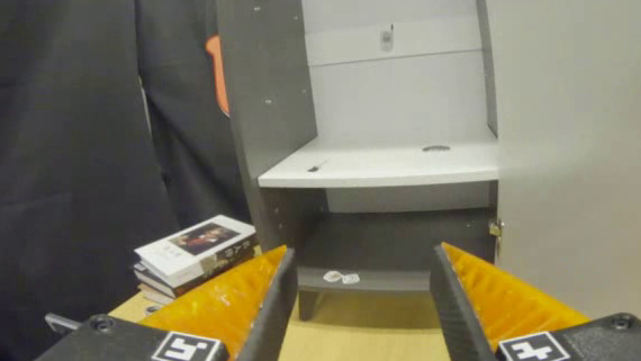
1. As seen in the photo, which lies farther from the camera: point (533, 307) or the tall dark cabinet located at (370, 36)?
tall dark cabinet located at (370, 36)
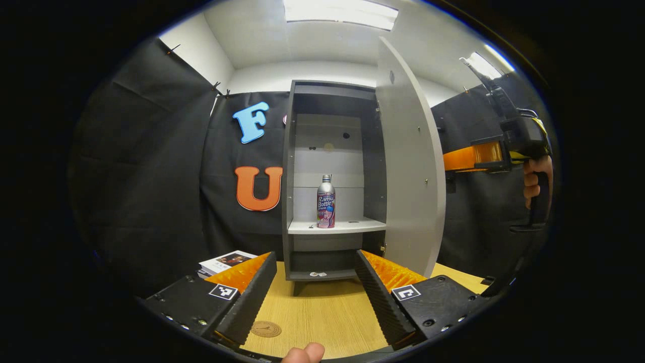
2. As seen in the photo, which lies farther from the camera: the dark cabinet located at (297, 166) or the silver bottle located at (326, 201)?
dark cabinet
